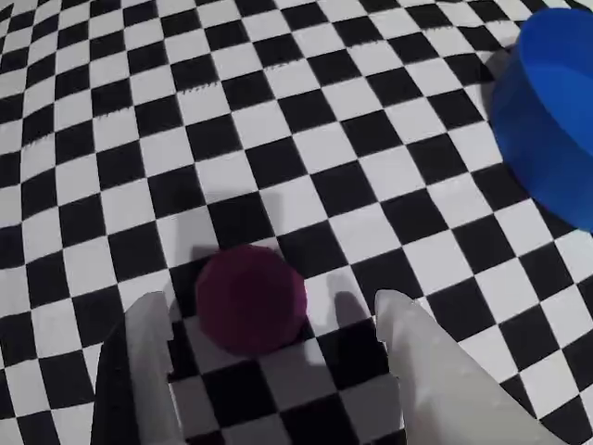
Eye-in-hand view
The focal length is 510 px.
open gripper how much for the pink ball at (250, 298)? Around 33 millimeters
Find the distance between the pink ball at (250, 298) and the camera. Around 141 millimeters
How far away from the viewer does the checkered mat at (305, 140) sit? Around 201 millimeters
